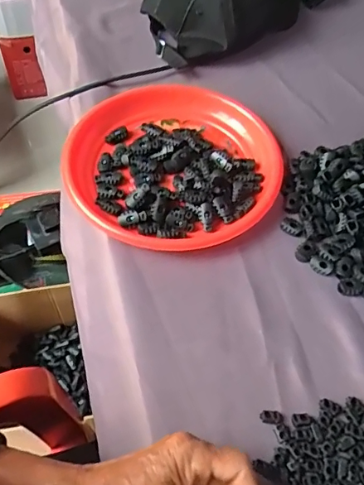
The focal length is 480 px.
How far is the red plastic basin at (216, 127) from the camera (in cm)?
50.2
